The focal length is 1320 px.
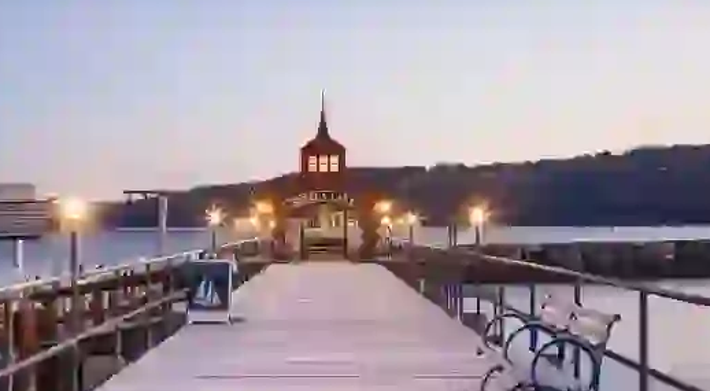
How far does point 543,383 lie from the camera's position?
8.96 m

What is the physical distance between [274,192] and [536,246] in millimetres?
28808

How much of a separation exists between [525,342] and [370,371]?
12.4 metres

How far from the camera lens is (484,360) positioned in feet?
38.8

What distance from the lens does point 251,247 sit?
40651mm

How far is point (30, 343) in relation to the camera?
21.6 m

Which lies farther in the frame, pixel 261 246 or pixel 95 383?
pixel 261 246

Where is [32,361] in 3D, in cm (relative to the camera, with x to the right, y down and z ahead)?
(-186, 96, 764)

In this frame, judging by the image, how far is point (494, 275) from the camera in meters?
17.7

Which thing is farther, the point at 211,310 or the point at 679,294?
the point at 211,310

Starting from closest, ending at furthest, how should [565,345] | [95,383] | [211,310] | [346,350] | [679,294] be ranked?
[679,294] < [565,345] < [346,350] < [211,310] < [95,383]

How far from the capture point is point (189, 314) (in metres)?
15.8

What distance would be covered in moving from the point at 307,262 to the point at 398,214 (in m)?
9.56

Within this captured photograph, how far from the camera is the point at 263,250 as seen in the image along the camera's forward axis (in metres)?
41.9

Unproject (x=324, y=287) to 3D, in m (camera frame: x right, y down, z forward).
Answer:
(-0.56, 1.64, 23.78)

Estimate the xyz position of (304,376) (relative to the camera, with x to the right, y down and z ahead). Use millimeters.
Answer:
(-403, 1445, 10659)

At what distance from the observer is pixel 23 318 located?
21.9 m

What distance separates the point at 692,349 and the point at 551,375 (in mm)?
33259

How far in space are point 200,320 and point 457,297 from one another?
3814mm

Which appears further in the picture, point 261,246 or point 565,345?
point 261,246

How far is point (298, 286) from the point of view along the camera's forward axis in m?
24.2

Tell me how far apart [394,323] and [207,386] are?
6213mm

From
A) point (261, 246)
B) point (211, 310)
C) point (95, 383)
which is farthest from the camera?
point (261, 246)
